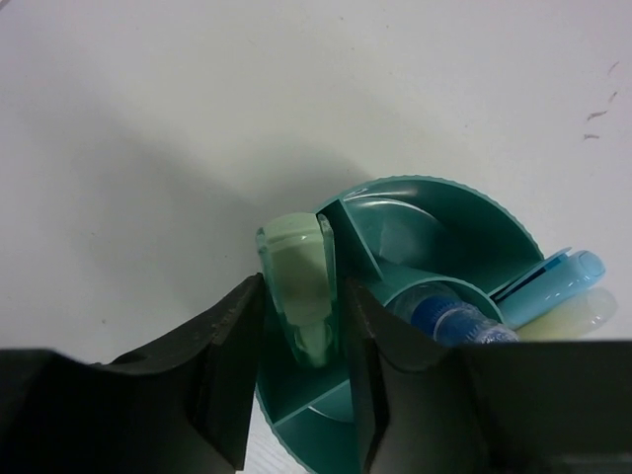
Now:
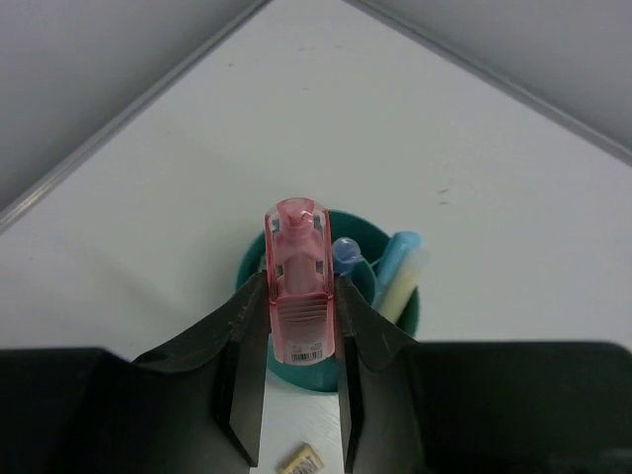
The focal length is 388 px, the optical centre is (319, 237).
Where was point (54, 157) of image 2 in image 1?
out of view
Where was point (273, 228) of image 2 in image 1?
moved
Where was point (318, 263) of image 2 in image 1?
moved
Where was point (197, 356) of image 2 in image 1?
on the gripper
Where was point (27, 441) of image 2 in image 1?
on the gripper
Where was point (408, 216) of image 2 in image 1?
[529, 153]
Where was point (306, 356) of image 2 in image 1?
moved
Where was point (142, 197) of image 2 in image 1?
[110, 81]
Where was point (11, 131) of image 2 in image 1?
out of view
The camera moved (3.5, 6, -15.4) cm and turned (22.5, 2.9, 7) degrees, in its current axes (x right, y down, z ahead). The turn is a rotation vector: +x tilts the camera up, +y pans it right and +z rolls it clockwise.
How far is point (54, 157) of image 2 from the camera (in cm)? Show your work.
Same point in image 1: out of view, so can't triangulate
Estimated depth ≈ 49.4 cm
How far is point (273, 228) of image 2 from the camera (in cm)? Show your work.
Same point in image 1: it moved, so can't triangulate
Estimated depth ≈ 14.4 cm
